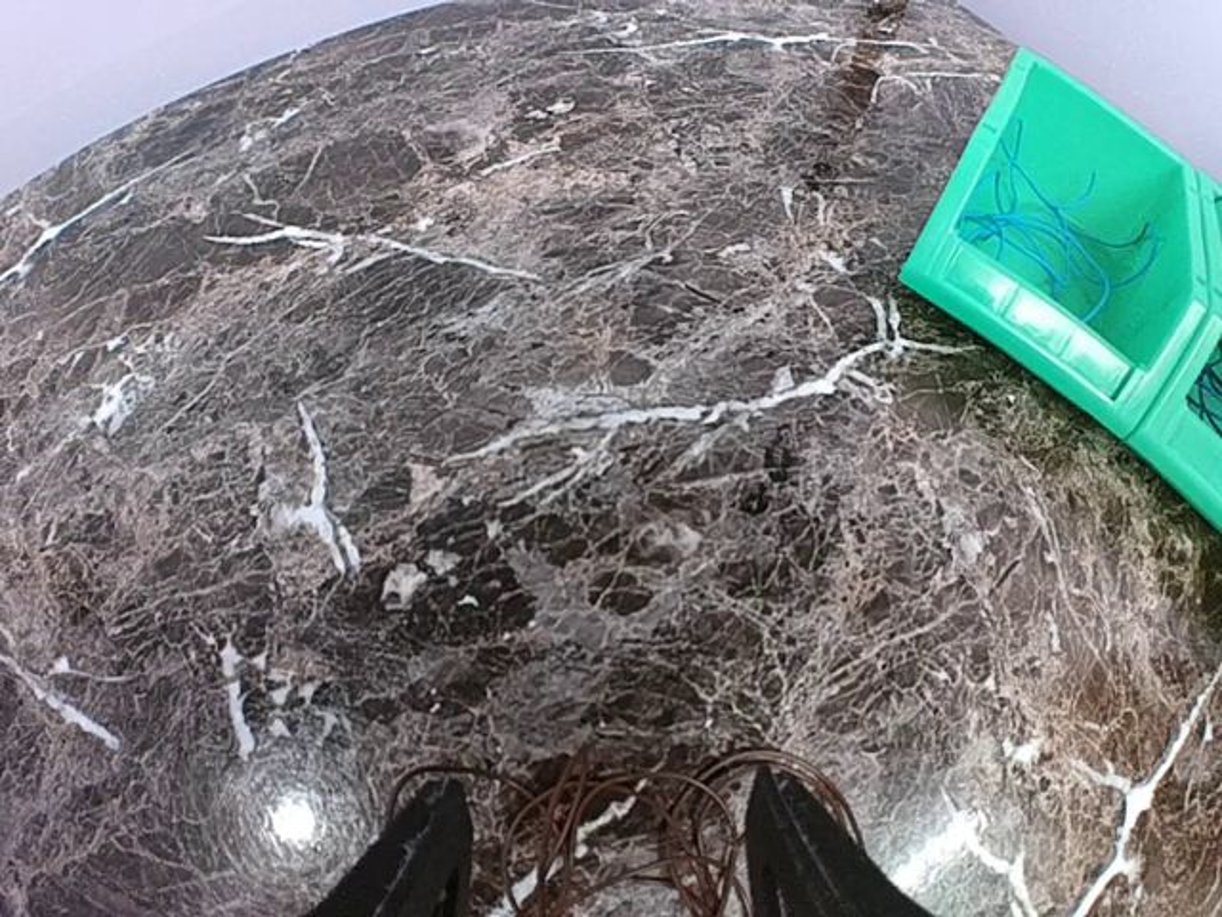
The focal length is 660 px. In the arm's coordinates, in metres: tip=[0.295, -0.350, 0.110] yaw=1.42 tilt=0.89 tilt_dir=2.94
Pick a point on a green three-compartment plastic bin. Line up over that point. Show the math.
Green three-compartment plastic bin: pixel (1127, 339)
Where the gripper would land: (589, 792)
Offset right in the picture ≈ 0.244 m
Offset up in the picture ≈ 0.156 m
Picture right, in the arm's axes = (cos(yaw), sin(yaw)) = (cos(1.42), sin(1.42)) = (0.150, 0.989)
Picture up, in the arm's axes = (-sin(yaw), cos(yaw)) = (-0.989, 0.150)
Move = offset right * picture right + offset up * picture up = 0.244 * (0.150, 0.989) + 0.156 * (-0.989, 0.150) = (-0.118, 0.265) m
New position = tip + move = (0.295, -0.350) + (-0.118, 0.265) = (0.177, -0.085) m
Distance to move = sqrt((-0.118)^2 + 0.265^2) = 0.290 m
Lined up to begin with (within 0.02 m)? 0.290 >= 0.02, so no
